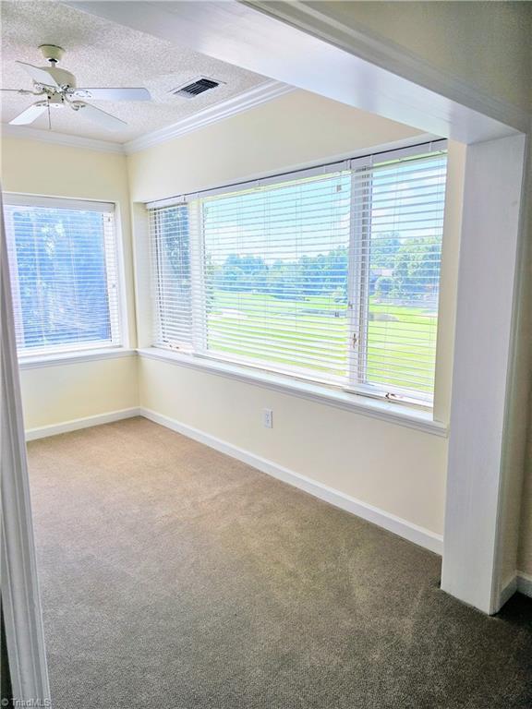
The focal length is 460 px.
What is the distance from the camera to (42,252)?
4.11m

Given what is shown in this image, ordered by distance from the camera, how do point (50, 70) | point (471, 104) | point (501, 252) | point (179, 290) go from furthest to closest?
point (179, 290) > point (50, 70) > point (501, 252) > point (471, 104)

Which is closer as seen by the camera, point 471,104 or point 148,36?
point 471,104

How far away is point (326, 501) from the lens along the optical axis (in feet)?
9.80

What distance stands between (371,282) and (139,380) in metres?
2.93

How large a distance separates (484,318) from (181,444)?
2.83m

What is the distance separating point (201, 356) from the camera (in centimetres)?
409

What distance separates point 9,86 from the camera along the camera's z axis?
2.90 meters

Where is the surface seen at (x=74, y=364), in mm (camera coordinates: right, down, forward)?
(-1811, 92, 4340)

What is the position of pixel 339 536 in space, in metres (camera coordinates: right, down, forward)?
(0.41, 1.03, 2.59)

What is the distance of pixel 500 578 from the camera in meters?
2.01

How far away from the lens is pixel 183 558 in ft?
7.93

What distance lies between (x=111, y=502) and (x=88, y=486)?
1.10 ft

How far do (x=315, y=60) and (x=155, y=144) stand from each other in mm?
3330

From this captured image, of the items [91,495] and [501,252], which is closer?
[501,252]

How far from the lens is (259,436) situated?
345 cm

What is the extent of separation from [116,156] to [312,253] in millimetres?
2508

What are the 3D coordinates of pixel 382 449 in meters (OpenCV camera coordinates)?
(0.67, 0.55, 2.65)

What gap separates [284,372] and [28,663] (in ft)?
8.24

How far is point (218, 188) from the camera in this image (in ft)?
11.8

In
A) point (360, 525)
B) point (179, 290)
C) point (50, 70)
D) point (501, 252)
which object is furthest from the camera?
point (179, 290)

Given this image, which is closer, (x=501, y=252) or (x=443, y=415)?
(x=501, y=252)

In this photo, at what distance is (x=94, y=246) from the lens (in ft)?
14.6
